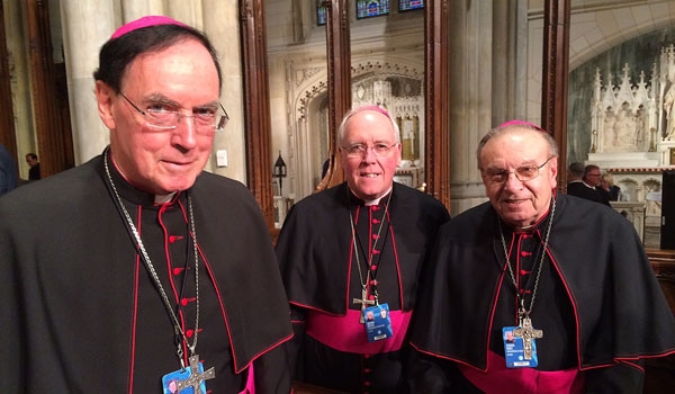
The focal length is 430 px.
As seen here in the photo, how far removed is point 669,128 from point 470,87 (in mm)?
4865

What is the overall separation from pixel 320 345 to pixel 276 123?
907 centimetres

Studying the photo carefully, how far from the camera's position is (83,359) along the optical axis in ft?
3.68

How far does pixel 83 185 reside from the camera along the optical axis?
1.25 meters

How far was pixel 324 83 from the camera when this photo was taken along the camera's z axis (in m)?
10.3

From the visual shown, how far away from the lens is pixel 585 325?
5.44 feet

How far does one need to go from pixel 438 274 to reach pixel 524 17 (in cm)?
722

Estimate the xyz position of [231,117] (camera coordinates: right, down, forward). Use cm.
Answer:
(-114, -85, 463)

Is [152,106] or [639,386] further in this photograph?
[639,386]

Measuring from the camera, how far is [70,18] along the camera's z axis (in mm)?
3541

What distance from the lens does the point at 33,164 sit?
6.89 meters

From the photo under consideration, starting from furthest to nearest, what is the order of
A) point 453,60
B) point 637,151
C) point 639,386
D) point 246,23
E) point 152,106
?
point 637,151
point 453,60
point 246,23
point 639,386
point 152,106

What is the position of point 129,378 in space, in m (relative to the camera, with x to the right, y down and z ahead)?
(-0.57, 0.50, 1.18)

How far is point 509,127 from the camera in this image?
1710 millimetres

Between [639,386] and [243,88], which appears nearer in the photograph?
[639,386]

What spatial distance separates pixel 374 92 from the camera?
10.2 metres

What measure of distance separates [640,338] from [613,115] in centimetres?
882

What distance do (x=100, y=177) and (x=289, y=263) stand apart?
3.99 ft

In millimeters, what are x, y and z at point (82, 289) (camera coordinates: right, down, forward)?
(-675, 246, 1145)

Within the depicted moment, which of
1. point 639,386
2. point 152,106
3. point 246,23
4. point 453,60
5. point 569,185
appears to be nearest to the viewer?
point 152,106

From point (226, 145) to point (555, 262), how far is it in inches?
142

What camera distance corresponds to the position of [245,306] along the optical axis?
4.97 feet
